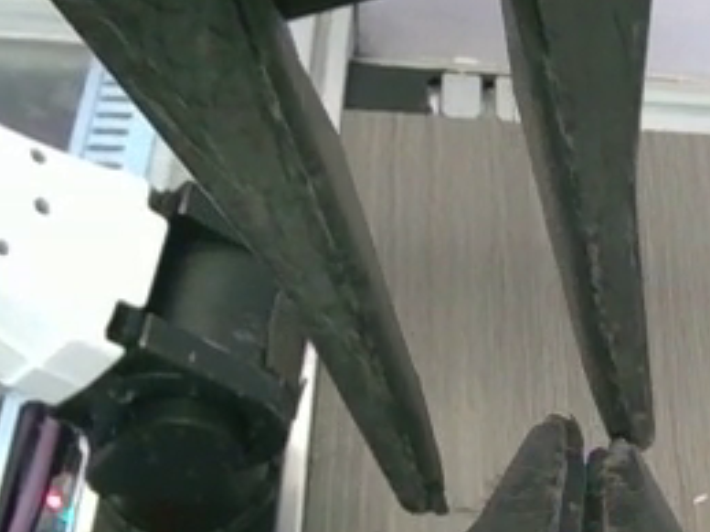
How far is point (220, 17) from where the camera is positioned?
0.427 feet

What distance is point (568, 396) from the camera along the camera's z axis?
1.736ft

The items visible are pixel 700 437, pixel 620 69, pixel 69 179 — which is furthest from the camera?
pixel 700 437

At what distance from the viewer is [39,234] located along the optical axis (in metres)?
0.375

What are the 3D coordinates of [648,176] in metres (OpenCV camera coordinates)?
(0.153, -0.047, 0.607)

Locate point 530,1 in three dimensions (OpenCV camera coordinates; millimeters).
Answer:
(20, -29, 132)

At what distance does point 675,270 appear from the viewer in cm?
56.9

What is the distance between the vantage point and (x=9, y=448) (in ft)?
1.713

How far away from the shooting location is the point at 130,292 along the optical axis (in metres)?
0.384

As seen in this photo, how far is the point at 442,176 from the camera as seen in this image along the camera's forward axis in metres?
0.609

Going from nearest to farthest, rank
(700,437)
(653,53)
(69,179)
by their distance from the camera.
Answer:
(69,179), (700,437), (653,53)

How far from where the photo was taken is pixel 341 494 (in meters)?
0.504

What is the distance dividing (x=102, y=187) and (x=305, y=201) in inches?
10.40

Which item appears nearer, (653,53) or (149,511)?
(149,511)

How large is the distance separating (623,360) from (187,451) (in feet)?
0.855

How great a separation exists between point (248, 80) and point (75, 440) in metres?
0.420

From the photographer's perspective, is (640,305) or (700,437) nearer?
(640,305)

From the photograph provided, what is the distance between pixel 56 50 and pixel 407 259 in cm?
22.4

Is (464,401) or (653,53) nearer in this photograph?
(464,401)

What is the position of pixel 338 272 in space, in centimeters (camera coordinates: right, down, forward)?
(-0.1, 0.1, 14.4)

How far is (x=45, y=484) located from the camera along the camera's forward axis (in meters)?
0.513

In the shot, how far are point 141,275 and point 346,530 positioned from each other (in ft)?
0.531

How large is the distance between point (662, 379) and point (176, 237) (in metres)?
0.240
